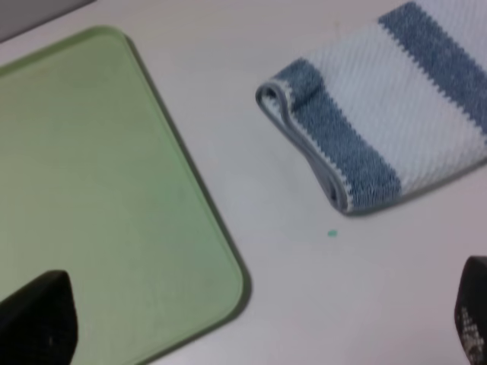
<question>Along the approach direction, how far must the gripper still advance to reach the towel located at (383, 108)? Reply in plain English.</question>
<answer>The fingertips would come level with the towel located at (383, 108) after a forward move of 320mm.</answer>
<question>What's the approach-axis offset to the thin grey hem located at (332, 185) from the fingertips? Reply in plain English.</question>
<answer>For the fingertips to be even with the thin grey hem, the arm must advance 279mm.</answer>
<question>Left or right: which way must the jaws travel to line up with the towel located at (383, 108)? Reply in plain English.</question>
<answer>Measured against the claw, the towel located at (383, 108) lies right.</answer>
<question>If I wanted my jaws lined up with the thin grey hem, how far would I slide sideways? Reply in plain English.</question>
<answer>To be in line with the thin grey hem, the fingertips should slide 74mm right.</answer>
